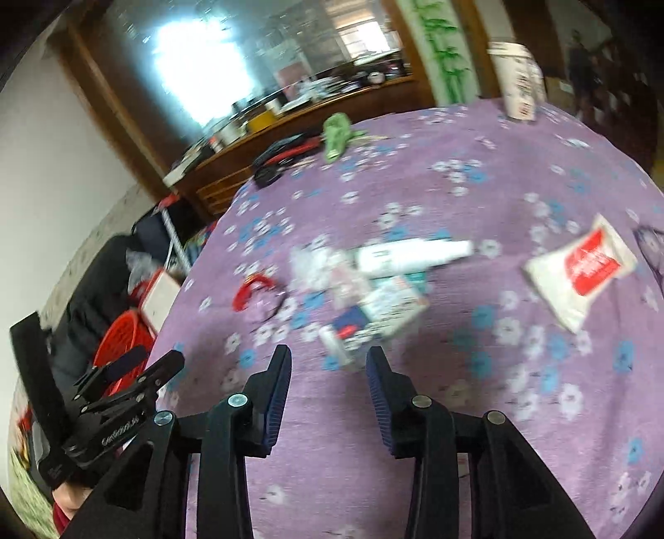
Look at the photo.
Question: Looking at this photo, would you say the basket at [120, 343] is nearer to the camera than the carton at [373, 319]? Yes or no?
Answer: No.

Question: How much further from the lens than the point at [465, 292] is the point at [177, 326]?
Answer: Roughly 15 cm.

Question: Between the point at [449, 459] and the point at [484, 259], which is nearer the lens?
Answer: The point at [449, 459].

Question: which is deeper the point at [282, 142] or the point at [311, 498]
Answer: The point at [282, 142].

Question: The point at [496, 469] is how far from the camera?
Answer: Roughly 4 cm.

Question: So how far is the point at [496, 469] from the carton at [373, 319]?
Answer: Roughly 14 cm.

